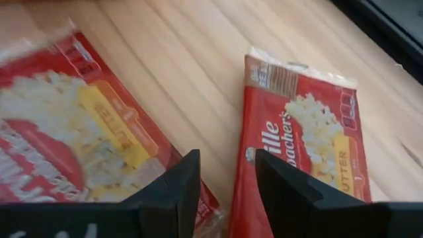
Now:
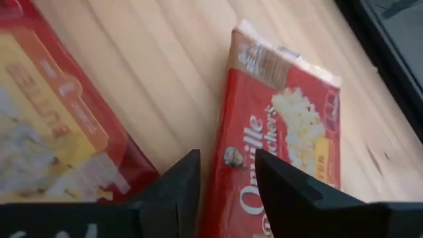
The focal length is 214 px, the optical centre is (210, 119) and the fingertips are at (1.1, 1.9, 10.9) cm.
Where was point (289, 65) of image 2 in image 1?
[299, 76]
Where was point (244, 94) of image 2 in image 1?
[259, 105]
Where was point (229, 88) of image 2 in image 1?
[246, 101]
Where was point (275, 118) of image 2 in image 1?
[290, 122]
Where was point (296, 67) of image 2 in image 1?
[306, 77]
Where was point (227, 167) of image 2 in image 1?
[249, 164]
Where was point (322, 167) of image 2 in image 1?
[345, 162]
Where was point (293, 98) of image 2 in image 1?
[305, 103]
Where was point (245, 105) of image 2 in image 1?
[261, 113]
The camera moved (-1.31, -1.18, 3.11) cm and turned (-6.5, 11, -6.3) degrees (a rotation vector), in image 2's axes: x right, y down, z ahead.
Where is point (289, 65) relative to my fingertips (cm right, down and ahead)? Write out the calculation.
Same point in image 1: (299, 76)
Lens distortion: small
With the camera's turn undone = (299, 76) rotated by (6.5, -11, 6.3) degrees = (261, 61)
Disparity in x = 261 - 289 = -28 px
Pixels from centre = 261 - 210 = 51 px
Depth = (focal length * move right - pixels from centre * move ahead) / disparity = (214 * (-1.31) - 51 * 3.11) / (-28) = (-280.34 - 158.61) / (-28) = -438.95 / (-28) = 15.7 cm
Right of the camera = (x - centre x) * depth / focal length = (289 - 210) * 15.7 / 214 = 5.8 cm
Down from the camera = (y - centre y) * depth / focal length = (65 - 119) * 15.7 / 214 = -4.0 cm
From the fingertips = (right, down, depth) - fingertips = (5.8, -4.0, 15.7) - (1.1, 1.9, 10.9) = (4.7, -5.9, 4.8) cm
Between the fingers? no
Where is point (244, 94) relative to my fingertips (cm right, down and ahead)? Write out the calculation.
Same point in image 1: (259, 105)
Lens distortion: small
With the camera's turn undone = (259, 105) rotated by (6.5, -11, 6.3) degrees = (220, 84)
Disparity in x = 220 - 244 = -24 px
Pixels from centre = 220 - 210 = 10 px
Depth = (focal length * move right - pixels from centre * move ahead) / disparity = (214 * (-1.31) - 10 * 3.11) / (-24) = (-280.34 - 31.1) / (-24) = -311.44 / (-24) = 13.0 cm
Right of the camera = (x - centre x) * depth / focal length = (244 - 210) * 13.0 / 214 = 2.1 cm
Down from the camera = (y - centre y) * depth / focal length = (94 - 119) * 13.0 / 214 = -1.5 cm
From the fingertips = (right, down, depth) - fingertips = (2.1, -1.5, 13.0) - (1.1, 1.9, 10.9) = (1.0, -3.4, 2.1) cm
Between the fingers? no
